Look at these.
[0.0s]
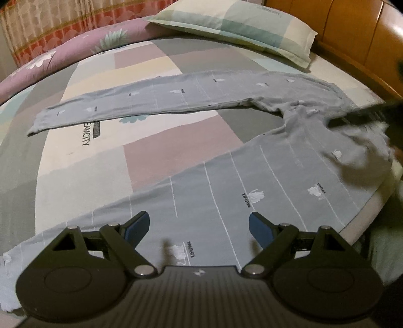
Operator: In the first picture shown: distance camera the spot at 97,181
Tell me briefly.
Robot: 23.8 cm from the camera.
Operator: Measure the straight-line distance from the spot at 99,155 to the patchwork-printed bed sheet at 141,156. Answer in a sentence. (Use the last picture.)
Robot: I get 7.5 cm.
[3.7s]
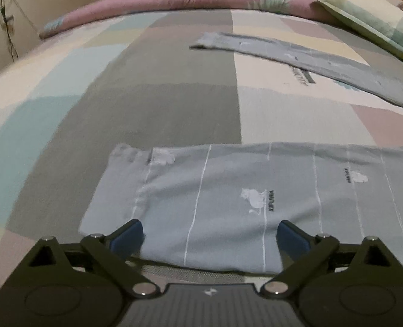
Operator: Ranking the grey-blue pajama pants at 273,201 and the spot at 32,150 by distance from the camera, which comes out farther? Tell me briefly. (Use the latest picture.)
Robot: The spot at 32,150.
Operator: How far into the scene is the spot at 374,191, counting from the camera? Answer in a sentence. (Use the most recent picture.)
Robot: I'd say 16.8 cm.
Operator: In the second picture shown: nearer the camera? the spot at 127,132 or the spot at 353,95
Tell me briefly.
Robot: The spot at 127,132, by the look of it.
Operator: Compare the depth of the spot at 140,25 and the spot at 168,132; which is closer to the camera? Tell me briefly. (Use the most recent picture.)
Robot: The spot at 168,132.
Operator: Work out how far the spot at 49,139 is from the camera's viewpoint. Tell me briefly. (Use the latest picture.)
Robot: Depth: 23.8 cm.
